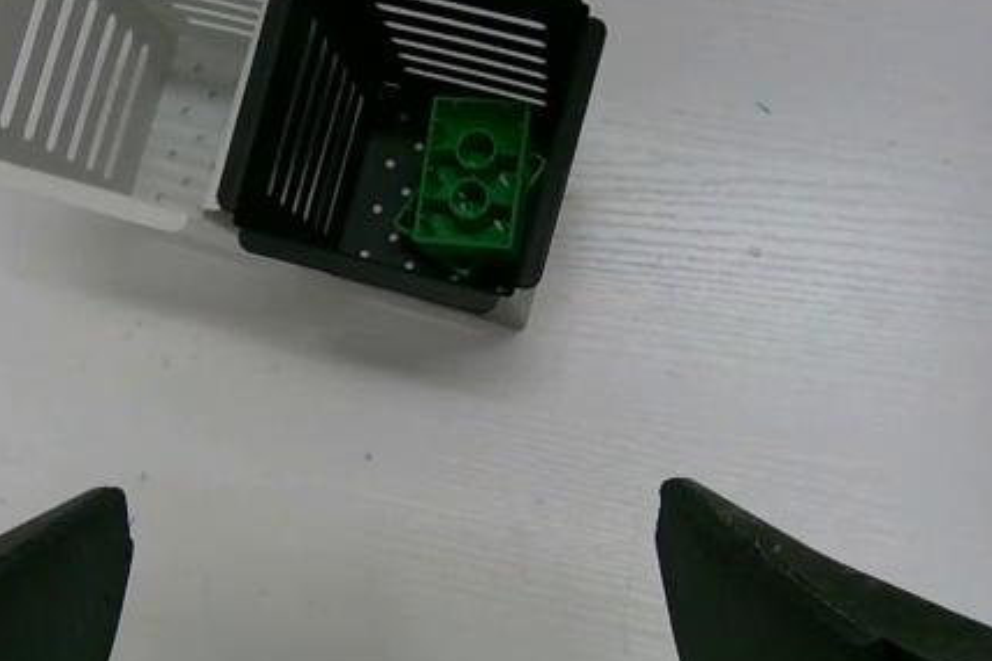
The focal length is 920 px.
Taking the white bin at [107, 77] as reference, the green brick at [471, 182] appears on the right side in the photo.
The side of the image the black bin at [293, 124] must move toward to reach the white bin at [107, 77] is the left.
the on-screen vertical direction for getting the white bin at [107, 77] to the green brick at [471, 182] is down
